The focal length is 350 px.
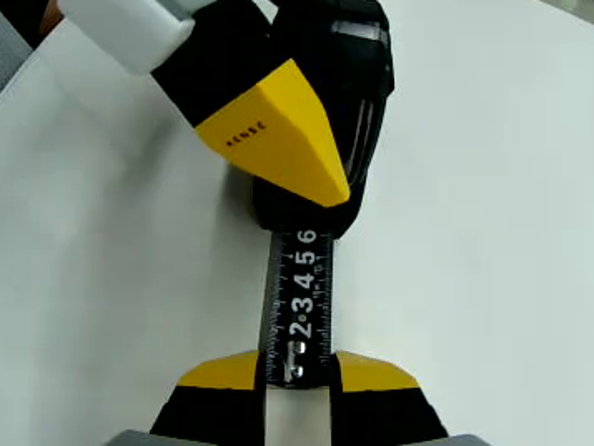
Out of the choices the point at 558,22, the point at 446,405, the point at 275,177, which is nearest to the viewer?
the point at 275,177

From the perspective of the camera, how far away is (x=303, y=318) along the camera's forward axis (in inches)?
4.77

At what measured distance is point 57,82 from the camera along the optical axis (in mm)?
203

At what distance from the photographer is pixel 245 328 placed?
136 mm

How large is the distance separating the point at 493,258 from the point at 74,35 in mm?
355

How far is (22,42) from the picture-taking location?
222 mm

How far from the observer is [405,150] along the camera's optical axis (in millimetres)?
181

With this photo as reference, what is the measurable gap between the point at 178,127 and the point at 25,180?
0.10 meters

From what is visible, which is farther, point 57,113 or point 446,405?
point 57,113

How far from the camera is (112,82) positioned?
0.662ft

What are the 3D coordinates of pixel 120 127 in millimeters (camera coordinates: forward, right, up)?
(182, -104, 54)

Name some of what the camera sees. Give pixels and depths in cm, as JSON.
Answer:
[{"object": "short drawn-out blade", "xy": [300, 302], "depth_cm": 12.4}]

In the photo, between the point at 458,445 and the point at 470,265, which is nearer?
the point at 458,445

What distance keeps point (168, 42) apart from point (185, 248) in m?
0.10

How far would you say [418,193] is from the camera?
169 mm

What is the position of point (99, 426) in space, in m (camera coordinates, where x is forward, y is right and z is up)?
(0.110, -0.080, -0.085)

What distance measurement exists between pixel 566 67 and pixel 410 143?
0.24m

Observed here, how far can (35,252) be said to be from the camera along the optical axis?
14.3cm
